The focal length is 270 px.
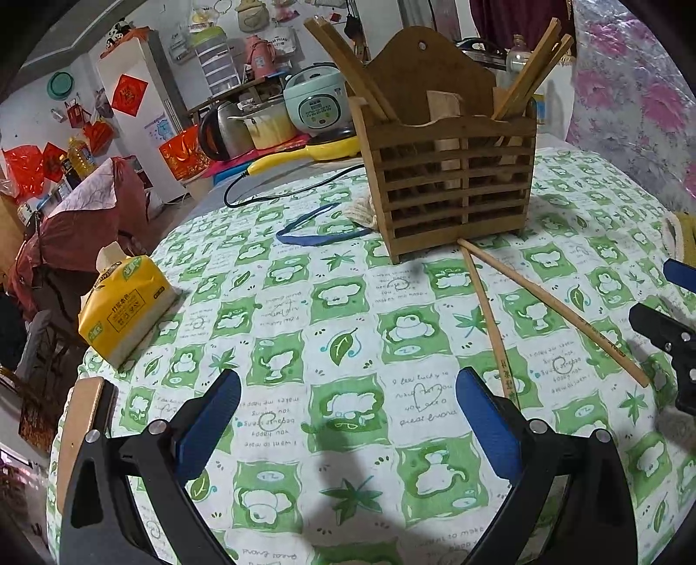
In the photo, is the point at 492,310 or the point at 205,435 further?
the point at 492,310

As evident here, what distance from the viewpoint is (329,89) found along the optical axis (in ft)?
1.88

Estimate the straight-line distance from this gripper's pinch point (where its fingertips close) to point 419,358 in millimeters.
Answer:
52

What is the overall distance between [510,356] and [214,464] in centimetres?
19.9

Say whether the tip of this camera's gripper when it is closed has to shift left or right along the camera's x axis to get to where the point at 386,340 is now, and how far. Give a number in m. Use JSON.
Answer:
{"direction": "right", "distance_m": 0.025}

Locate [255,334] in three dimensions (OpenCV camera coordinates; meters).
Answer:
(-0.074, 0.030, 0.200)

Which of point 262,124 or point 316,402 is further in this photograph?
point 262,124

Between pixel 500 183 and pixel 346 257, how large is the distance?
0.15 m

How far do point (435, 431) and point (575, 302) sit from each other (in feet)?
0.48

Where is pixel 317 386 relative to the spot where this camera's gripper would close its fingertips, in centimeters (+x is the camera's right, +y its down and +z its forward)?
(-2.0, 2.1, 2.9)

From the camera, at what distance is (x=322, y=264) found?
0.795 feet

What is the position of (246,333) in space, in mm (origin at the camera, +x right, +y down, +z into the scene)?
(-83, 30, 203)

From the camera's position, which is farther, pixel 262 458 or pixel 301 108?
pixel 301 108

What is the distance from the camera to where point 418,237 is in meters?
0.21

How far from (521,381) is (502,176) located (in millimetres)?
163

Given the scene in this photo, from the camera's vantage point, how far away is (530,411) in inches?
4.56

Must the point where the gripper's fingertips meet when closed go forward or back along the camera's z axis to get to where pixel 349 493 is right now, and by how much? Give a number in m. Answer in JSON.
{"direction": "back", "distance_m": 0.020}

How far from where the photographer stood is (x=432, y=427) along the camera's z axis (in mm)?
127

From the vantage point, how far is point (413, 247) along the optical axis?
22.1 cm

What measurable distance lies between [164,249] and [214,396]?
0.44 metres

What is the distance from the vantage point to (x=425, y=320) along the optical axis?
0.586ft

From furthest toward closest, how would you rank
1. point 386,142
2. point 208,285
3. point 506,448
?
1. point 208,285
2. point 386,142
3. point 506,448

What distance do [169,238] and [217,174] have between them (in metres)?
0.44

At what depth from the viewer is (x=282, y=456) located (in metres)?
0.13

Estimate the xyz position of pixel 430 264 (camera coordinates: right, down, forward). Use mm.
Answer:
(68, -27, 217)

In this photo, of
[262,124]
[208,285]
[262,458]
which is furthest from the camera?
[262,124]

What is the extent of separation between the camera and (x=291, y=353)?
0.18 metres
